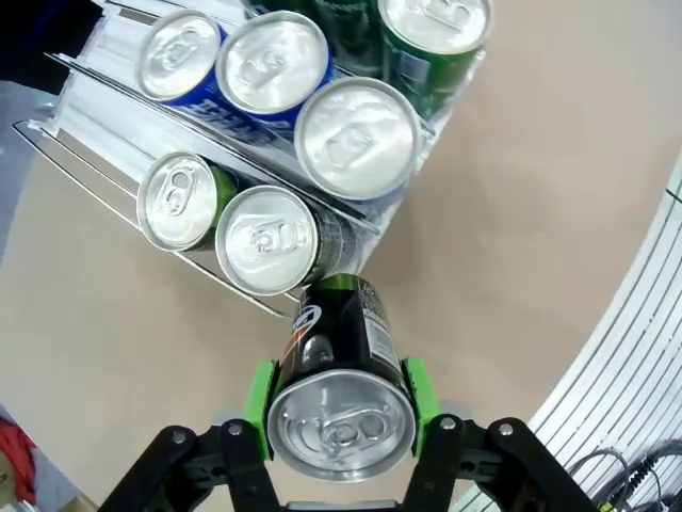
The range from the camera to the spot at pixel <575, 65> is 26.2 centimetres.
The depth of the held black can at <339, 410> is 11.4 centimetres.
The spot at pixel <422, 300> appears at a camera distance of 30.0 centimetres.
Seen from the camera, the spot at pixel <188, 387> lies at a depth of 33.4 centimetres.
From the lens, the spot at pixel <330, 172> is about 15.5 centimetres away.
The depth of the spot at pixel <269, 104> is 15.6 centimetres.
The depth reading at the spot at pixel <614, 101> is 26.1 centimetres.
